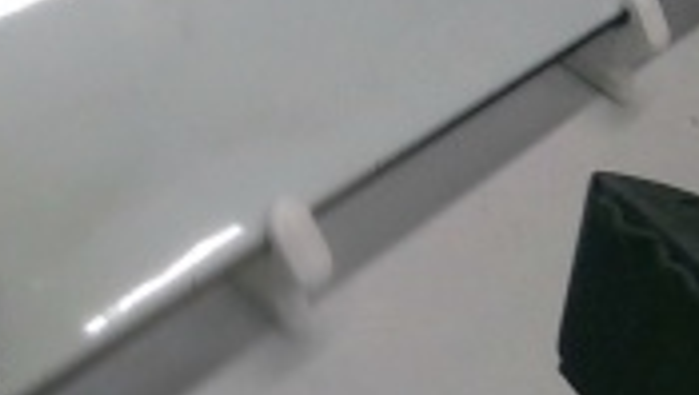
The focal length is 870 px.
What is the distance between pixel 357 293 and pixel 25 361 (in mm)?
104

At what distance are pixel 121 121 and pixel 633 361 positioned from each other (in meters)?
0.125

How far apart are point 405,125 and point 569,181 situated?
8.1cm

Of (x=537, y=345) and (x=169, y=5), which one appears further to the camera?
(x=537, y=345)

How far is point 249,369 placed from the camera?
22.0 cm

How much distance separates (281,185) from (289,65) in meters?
0.030

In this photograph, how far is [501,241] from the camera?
10.84 inches

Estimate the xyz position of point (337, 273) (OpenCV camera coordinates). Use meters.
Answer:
(-0.004, 0.022, 0.250)

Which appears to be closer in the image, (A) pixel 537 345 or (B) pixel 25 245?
(B) pixel 25 245

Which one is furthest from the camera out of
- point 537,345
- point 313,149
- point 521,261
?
point 521,261

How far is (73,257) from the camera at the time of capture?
0.177 meters

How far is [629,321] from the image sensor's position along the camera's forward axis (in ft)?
0.332

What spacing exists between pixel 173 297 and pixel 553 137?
0.170 m

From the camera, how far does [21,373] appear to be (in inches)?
6.54

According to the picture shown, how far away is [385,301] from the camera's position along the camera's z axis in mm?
247

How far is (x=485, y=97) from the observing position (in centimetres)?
26.9

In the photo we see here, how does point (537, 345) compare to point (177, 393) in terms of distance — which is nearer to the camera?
point (177, 393)

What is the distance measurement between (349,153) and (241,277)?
43 mm

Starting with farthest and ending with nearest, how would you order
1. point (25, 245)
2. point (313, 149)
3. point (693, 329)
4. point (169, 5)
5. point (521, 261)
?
point (521, 261), point (313, 149), point (169, 5), point (25, 245), point (693, 329)

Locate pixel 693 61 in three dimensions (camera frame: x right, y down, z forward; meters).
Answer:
(0.131, -0.051, 0.368)

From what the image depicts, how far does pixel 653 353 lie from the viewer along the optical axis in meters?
0.097

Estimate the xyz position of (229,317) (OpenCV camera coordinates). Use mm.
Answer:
(-32, 32, 230)

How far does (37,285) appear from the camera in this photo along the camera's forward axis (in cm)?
17.1
